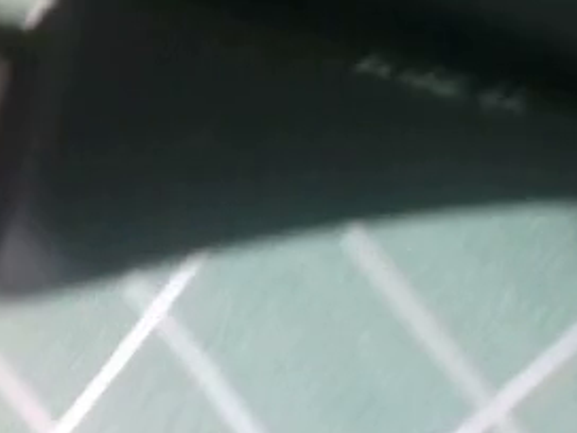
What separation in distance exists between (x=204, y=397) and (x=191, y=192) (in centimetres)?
11.3

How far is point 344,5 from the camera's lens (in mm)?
103

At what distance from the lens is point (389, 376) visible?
0.183m

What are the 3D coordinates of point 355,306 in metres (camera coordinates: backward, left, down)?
(-0.184, -0.010, 0.013)

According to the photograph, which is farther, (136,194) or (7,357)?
(7,357)

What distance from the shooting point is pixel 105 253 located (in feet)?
0.321

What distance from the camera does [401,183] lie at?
0.348ft

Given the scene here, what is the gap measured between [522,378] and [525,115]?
6.6cm

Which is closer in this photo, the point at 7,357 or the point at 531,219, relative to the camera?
the point at 531,219

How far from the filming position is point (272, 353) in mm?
196

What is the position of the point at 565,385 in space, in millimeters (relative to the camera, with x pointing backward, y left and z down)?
(-165, -36, 22)

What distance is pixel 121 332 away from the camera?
21.5 cm

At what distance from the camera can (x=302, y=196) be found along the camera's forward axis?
10.2cm

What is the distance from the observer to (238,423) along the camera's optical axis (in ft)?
0.667

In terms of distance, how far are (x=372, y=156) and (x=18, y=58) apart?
0.029m

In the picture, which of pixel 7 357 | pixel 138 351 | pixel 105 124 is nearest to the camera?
pixel 105 124

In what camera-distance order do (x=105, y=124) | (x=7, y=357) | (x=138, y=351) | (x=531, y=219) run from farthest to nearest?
(x=7, y=357) → (x=138, y=351) → (x=531, y=219) → (x=105, y=124)

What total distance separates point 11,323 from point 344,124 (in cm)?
14.2

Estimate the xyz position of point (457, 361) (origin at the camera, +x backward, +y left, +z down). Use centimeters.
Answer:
(-17.5, -2.3, 2.0)

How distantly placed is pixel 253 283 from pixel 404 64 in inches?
3.59

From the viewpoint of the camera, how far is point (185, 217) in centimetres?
9.9
